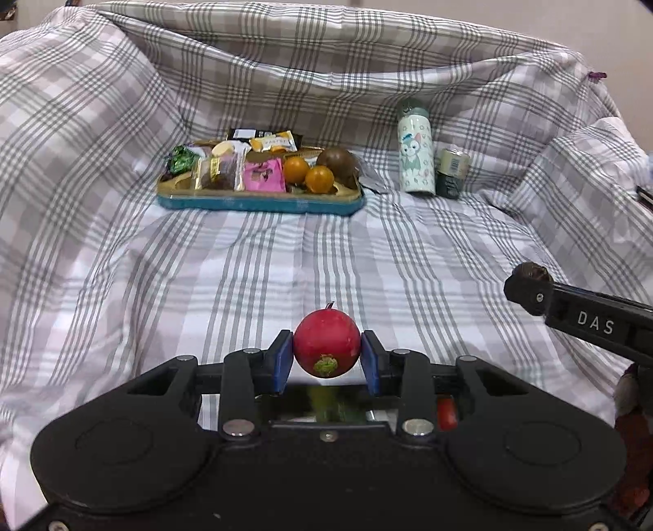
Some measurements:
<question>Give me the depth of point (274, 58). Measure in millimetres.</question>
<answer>461</answer>
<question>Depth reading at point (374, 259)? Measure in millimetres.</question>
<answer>364</answer>
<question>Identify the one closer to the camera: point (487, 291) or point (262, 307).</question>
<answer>point (262, 307)</answer>
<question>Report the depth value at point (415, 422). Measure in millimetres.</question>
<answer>62</answer>
